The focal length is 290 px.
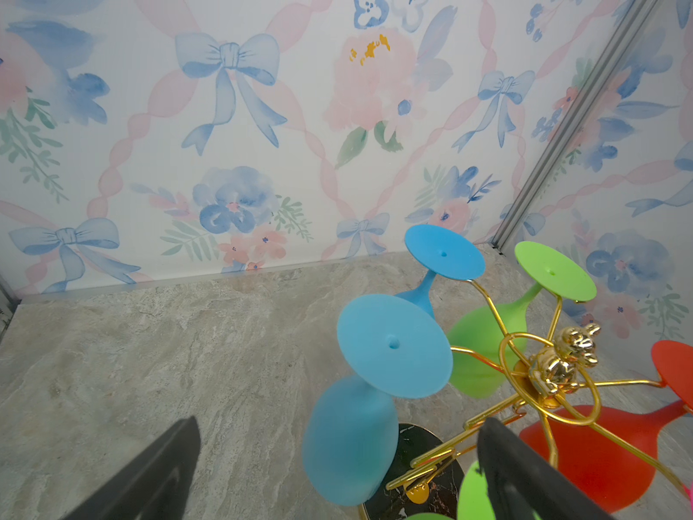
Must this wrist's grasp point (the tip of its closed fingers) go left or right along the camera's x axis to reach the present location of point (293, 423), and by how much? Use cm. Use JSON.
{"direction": "left", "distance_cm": 7.6}

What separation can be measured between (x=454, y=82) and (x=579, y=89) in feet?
1.20

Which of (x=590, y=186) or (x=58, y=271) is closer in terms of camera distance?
(x=58, y=271)

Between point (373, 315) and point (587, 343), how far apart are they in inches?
5.16

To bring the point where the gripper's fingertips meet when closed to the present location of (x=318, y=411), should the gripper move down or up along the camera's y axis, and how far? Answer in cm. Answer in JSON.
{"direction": "down", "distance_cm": 6.5}

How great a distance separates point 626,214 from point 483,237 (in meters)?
0.33

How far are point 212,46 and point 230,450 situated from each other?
0.52m

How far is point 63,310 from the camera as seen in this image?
0.48 metres

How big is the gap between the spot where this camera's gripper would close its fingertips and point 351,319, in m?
0.10

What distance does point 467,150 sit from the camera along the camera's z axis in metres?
0.70

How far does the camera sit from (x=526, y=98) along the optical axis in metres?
0.67

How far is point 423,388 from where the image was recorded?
0.538ft

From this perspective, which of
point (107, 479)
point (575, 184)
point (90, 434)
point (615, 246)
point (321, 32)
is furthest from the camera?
point (575, 184)

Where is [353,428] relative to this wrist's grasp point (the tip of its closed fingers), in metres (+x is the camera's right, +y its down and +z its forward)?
(0.007, 0.063, 0.117)

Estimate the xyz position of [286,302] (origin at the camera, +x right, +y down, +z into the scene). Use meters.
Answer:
(-0.123, 0.081, 0.582)

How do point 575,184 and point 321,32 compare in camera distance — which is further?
point 575,184

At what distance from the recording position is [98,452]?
0.35 metres

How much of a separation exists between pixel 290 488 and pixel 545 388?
1.082ft

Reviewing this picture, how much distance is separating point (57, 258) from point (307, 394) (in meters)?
0.48

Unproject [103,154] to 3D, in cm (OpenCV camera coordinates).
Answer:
(-36.6, -14.8, 42.9)

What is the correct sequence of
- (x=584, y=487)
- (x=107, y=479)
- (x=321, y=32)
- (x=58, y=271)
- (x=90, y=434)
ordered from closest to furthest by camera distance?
(x=584, y=487) < (x=107, y=479) < (x=90, y=434) < (x=321, y=32) < (x=58, y=271)

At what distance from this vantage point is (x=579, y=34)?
62.2cm

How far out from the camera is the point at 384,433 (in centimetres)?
21.9

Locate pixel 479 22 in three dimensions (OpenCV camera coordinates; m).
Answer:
(0.235, -0.395, 0.533)

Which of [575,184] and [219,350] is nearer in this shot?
[219,350]

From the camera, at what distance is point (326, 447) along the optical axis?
22.3 centimetres

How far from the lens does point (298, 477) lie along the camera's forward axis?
14.81 inches
